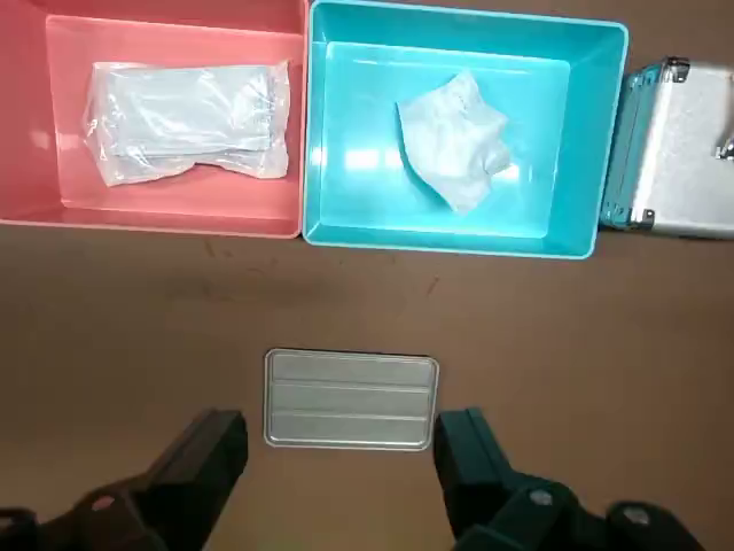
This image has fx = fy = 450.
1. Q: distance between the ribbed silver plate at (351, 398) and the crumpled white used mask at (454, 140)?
36.7cm.
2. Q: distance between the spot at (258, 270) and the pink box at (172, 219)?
12.0cm.
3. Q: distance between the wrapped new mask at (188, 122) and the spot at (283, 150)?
11.1cm.
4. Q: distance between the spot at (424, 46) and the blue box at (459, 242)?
23.5cm.
